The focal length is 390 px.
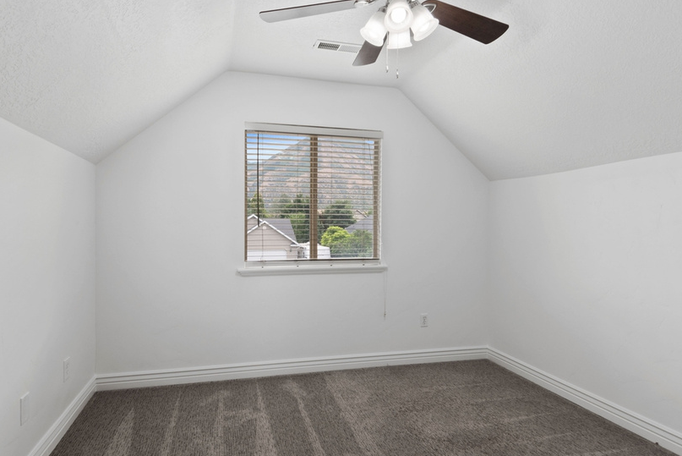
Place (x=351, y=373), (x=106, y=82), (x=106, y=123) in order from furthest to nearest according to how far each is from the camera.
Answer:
(x=351, y=373)
(x=106, y=123)
(x=106, y=82)

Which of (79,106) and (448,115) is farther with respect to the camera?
(448,115)

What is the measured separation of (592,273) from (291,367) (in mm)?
2273

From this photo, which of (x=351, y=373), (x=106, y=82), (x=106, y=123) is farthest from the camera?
(x=351, y=373)

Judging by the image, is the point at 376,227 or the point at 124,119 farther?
the point at 376,227

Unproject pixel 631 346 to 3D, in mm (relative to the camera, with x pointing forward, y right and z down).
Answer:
(2461, 1746, 719)

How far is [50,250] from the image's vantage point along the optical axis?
6.51ft

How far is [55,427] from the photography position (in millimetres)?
2013

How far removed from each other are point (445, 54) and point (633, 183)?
1.38m

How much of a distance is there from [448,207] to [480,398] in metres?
1.60

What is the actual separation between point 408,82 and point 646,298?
7.18 ft

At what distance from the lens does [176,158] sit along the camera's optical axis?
289cm

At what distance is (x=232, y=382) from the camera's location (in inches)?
115

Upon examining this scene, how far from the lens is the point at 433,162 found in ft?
11.7

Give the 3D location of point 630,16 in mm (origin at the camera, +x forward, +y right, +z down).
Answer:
(1768, 1215, -892)

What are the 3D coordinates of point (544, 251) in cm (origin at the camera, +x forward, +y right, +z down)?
(310, 155, 19)

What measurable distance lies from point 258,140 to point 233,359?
5.77 ft

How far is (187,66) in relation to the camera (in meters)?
2.37

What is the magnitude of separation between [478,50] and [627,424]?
2.42m

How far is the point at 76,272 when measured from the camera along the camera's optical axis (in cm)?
236

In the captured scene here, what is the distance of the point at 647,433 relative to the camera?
2.33 meters

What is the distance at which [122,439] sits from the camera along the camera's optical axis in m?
2.10
